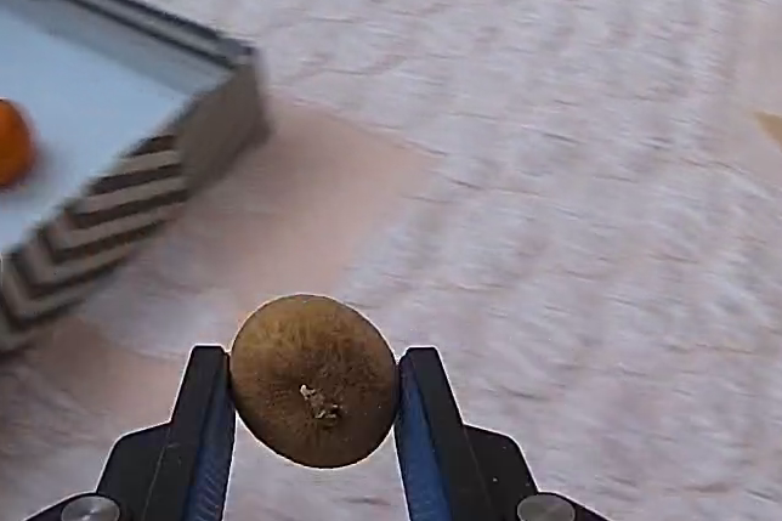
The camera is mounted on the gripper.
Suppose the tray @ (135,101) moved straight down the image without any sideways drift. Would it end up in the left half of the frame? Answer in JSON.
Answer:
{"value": "yes"}
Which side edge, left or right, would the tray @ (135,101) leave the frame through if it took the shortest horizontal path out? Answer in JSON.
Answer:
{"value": "left"}
